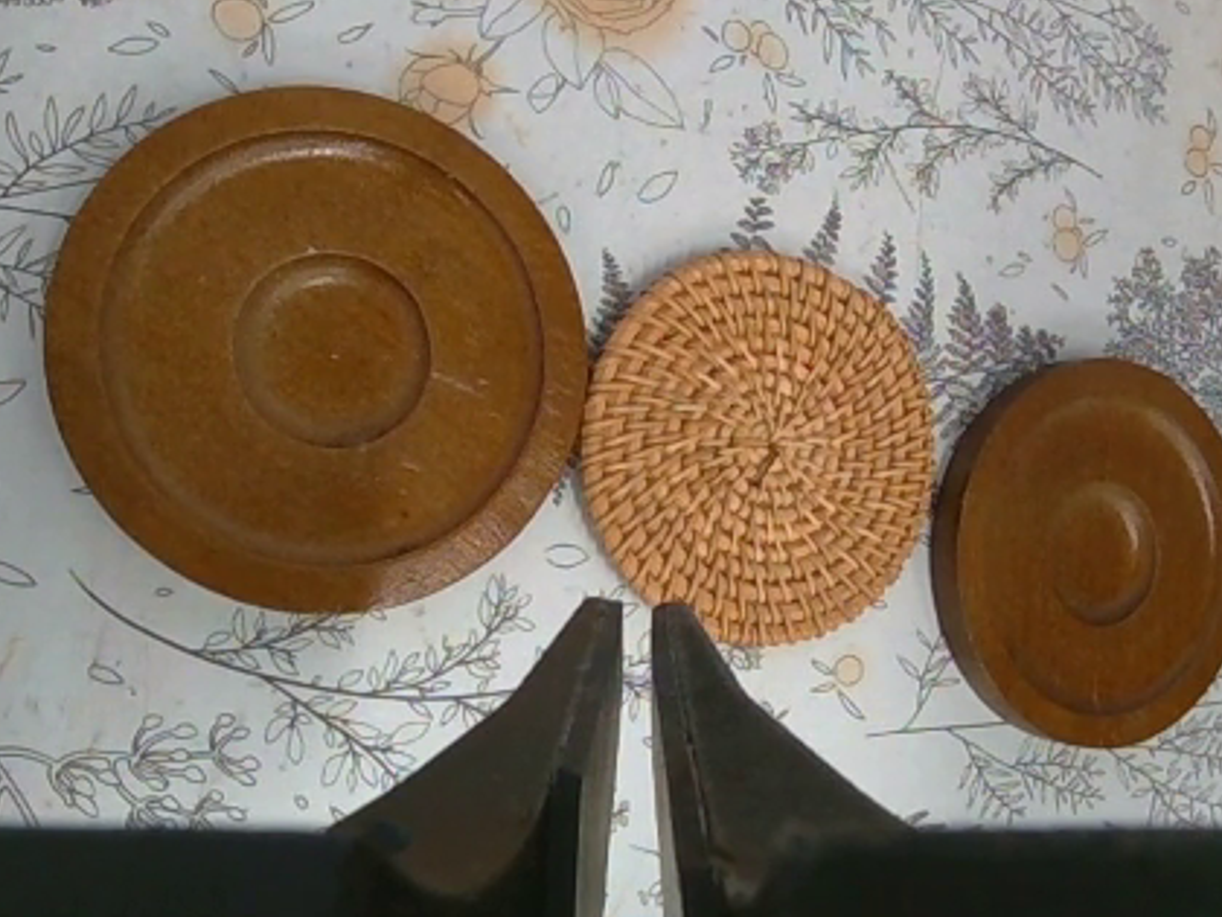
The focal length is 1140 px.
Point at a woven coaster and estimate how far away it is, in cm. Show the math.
Location: (757, 464)
Endpoints: (757, 254), (757, 644)
Apparent span = 644 - 254 = 390 px
Physical span ≈ 9.5 cm
Depth = focal length * physical span / apparent span = 1140 * 9.5 / 390 = 27.8 cm
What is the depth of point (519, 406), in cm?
25.1
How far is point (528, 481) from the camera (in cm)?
24.9
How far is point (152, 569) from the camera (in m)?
0.23
